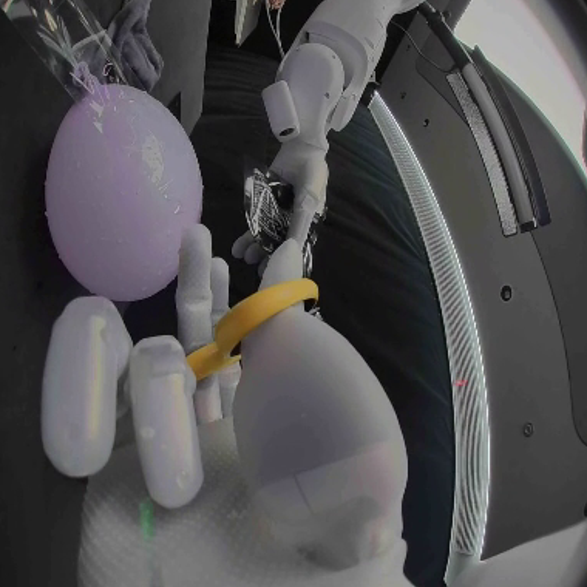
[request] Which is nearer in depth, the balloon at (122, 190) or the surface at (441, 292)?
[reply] the balloon at (122, 190)
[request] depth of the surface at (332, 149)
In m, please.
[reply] 1.49 m
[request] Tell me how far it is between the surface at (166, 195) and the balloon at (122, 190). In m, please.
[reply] 0.04 m
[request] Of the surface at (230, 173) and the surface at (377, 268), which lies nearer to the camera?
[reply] the surface at (230, 173)
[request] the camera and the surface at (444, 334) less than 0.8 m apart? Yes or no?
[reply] no
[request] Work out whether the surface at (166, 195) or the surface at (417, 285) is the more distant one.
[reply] the surface at (417, 285)
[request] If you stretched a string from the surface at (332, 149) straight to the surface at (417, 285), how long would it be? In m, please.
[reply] 1.01 m
